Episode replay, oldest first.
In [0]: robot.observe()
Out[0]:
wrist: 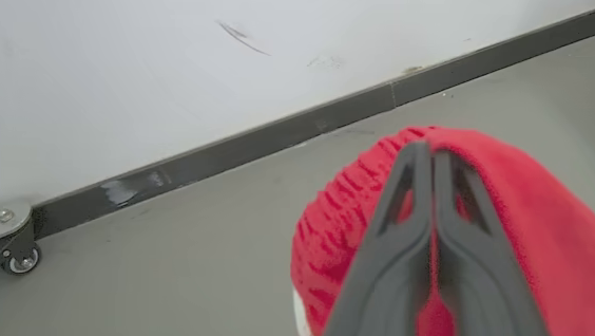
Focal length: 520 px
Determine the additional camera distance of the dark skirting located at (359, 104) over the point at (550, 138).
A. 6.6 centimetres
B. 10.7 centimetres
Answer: B. 10.7 centimetres
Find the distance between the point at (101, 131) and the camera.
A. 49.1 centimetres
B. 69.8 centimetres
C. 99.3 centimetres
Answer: B. 69.8 centimetres
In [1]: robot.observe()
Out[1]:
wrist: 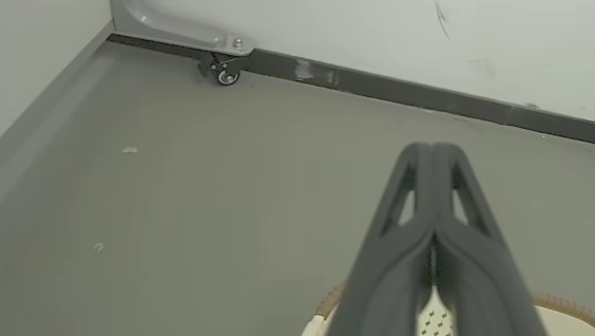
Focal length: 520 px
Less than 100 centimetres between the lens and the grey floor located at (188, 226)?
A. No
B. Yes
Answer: B. Yes
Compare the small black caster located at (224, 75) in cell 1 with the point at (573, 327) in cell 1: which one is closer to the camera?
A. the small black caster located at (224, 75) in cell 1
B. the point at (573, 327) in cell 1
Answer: B. the point at (573, 327) in cell 1
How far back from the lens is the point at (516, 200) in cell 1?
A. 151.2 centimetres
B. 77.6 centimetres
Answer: B. 77.6 centimetres
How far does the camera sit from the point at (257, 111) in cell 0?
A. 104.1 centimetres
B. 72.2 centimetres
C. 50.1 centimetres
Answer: B. 72.2 centimetres
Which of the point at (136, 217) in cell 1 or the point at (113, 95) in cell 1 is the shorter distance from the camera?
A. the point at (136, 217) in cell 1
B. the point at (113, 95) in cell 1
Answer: A. the point at (136, 217) in cell 1
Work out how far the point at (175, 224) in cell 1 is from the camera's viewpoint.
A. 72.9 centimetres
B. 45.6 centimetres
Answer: A. 72.9 centimetres
